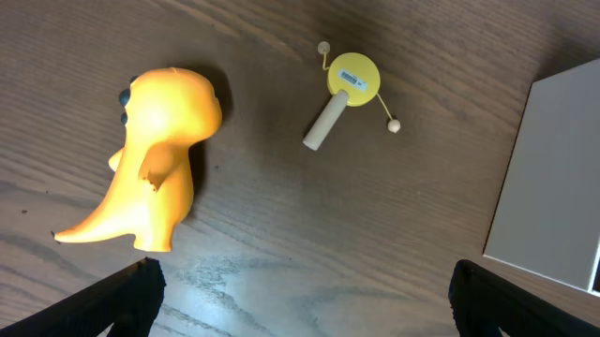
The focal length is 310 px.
Operator: If a pan meant to centre the yellow dinosaur went the wrong way, which edge of the view would the yellow dinosaur drift toward, left or right?
Robot: left
Operator: If the image were cropped to keep only x >= width / 2, would the yellow dinosaur be cut out?
Robot: yes
